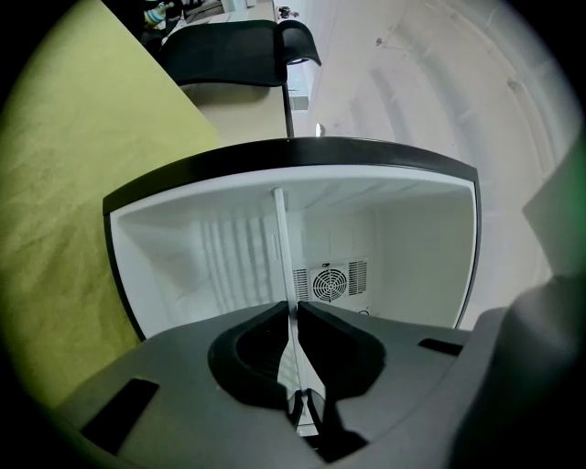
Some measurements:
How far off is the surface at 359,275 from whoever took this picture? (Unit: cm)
Estimated at 31.6cm.
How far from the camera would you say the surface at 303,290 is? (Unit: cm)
Close to 31.3cm.
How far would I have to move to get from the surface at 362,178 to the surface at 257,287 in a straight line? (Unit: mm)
273mm
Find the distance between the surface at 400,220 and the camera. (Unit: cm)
23.9cm.
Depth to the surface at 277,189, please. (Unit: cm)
The surface at 277,189 sits about 10.3cm away.
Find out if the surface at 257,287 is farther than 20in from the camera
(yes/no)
No
